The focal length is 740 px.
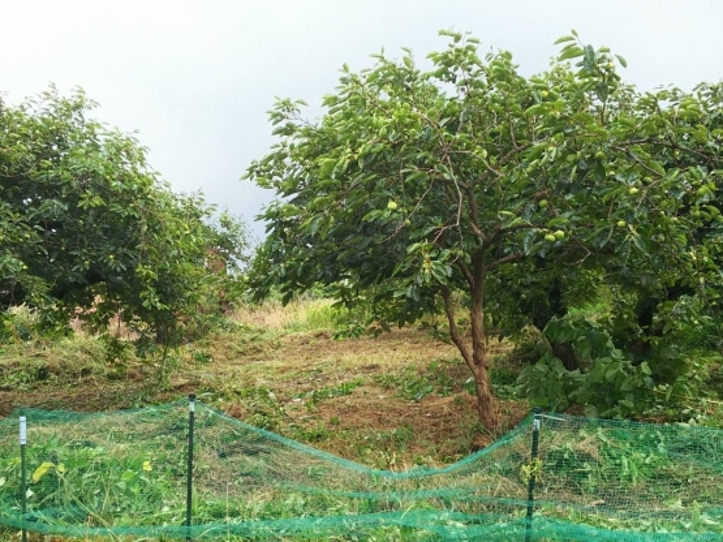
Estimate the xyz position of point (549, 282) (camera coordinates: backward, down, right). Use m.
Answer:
(-6.48, 0.10, 1.63)

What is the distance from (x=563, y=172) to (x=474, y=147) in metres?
0.64

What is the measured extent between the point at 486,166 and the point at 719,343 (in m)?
2.86

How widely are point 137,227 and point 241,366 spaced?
174 inches

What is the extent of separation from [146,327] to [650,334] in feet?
17.0

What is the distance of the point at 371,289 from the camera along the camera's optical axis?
6.27 metres

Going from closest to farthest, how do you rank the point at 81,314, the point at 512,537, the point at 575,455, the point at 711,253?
the point at 512,537, the point at 575,455, the point at 711,253, the point at 81,314

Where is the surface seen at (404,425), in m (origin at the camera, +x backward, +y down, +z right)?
(-6.36, 1.32, 0.37)

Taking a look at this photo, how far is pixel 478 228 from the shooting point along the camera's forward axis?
4.90m

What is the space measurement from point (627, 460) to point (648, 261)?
1643 millimetres

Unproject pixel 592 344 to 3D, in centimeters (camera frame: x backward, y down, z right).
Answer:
(-579, 57, 179)

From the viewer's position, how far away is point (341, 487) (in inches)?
167

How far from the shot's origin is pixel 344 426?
6.45 meters

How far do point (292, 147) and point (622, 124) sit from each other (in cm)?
241

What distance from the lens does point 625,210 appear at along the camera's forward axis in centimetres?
415

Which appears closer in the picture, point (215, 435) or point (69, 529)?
point (69, 529)

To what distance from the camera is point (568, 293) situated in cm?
733

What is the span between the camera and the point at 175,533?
146 inches

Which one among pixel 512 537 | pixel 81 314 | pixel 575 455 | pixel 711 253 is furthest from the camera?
pixel 81 314

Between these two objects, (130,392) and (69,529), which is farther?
(130,392)

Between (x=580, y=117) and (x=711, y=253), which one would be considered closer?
(x=580, y=117)

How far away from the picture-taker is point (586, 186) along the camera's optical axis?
4.42 metres

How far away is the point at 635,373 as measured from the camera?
5.41 meters
